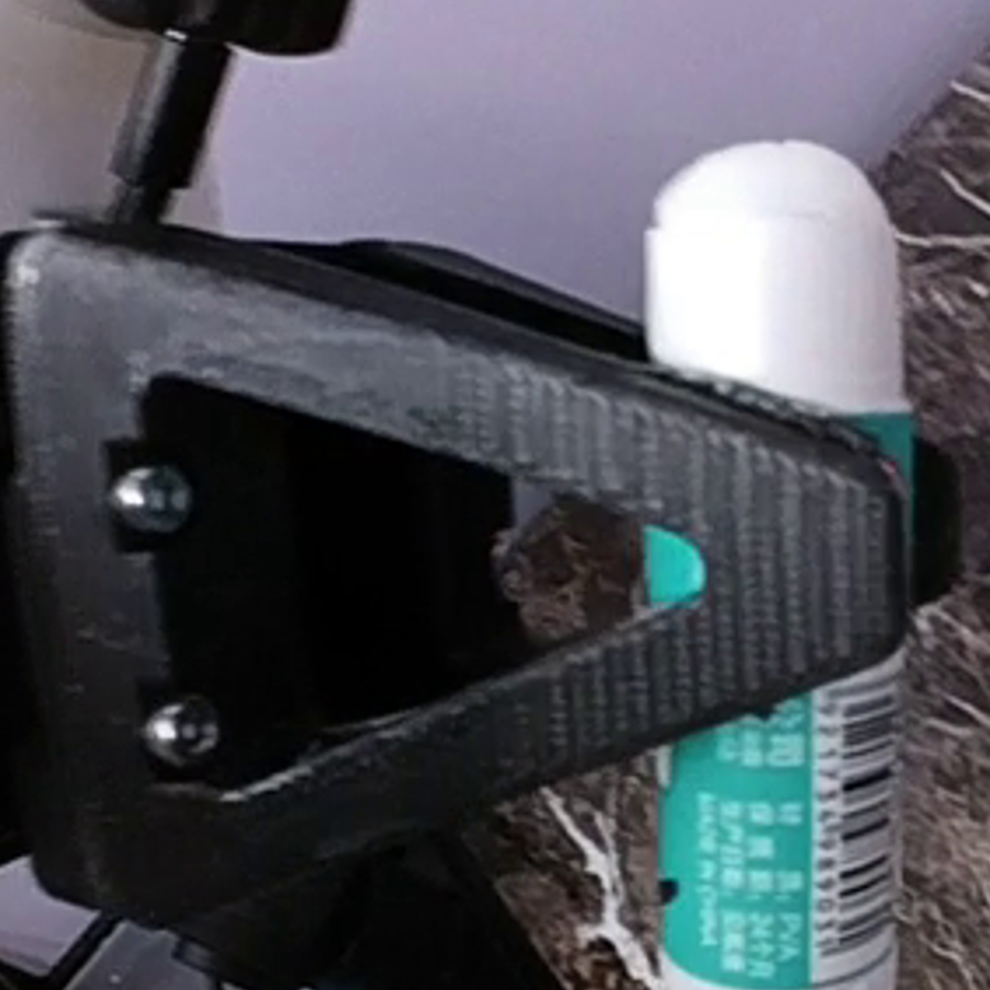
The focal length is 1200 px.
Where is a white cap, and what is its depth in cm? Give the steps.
Position in the image: (774, 285)
Opposite edges: (648, 278), (897, 278)
Apparent span = 897 - 648 = 249 px
True span ≈ 2.1 cm
Distance from the camera = focal length * true span / apparent span = 1200 * 2.1 / 249 = 10.1 cm
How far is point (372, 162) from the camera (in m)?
0.532
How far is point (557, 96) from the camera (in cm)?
56.5
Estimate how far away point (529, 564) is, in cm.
60.2
